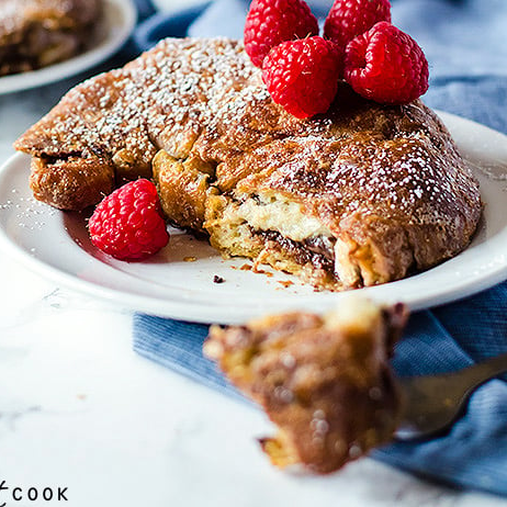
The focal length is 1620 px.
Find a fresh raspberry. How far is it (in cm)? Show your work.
Position in the image: (386, 65)
Endpoints: (348, 44), (426, 89)
Span in pixels = sqrt((426 - 348)^2 + (89 - 44)^2) = 90 px
True span ≈ 2.5 cm
Depth = focal length * true span / span in pixels = 1620 * 2.5 / 90 = 45.0 cm
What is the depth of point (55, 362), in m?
0.427
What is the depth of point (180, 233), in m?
0.461
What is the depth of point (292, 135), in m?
0.454
